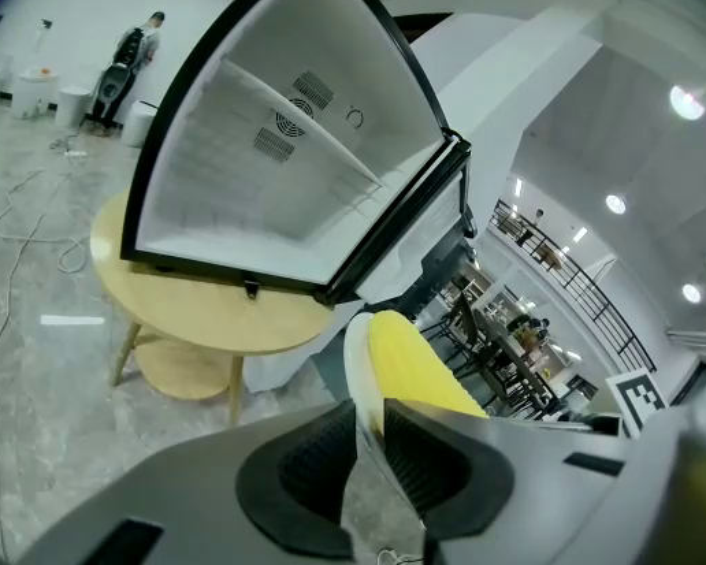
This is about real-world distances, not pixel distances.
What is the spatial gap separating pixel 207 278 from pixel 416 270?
65.6 centimetres

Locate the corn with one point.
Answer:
[413, 370]

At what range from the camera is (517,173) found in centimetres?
415.0

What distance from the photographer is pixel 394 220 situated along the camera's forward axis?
1.415 ft

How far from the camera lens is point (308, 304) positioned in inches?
18.79

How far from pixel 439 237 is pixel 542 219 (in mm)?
6102

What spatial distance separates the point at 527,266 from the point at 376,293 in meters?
6.170

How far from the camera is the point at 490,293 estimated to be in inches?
192.88

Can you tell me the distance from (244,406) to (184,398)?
1.353 ft

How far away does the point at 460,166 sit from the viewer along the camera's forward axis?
370 millimetres

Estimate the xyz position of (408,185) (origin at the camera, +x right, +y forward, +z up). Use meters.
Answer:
(0.115, 0.413, 0.209)

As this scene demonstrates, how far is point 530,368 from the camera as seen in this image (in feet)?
4.850

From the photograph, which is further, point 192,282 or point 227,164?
point 227,164

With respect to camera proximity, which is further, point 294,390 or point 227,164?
point 294,390

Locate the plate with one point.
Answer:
(352, 361)

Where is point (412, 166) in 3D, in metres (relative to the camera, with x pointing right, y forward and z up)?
(0.121, 0.396, 0.246)

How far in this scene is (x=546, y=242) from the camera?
4.349 m

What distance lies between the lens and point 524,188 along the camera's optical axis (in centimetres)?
423.0

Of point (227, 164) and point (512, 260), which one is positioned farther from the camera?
point (512, 260)
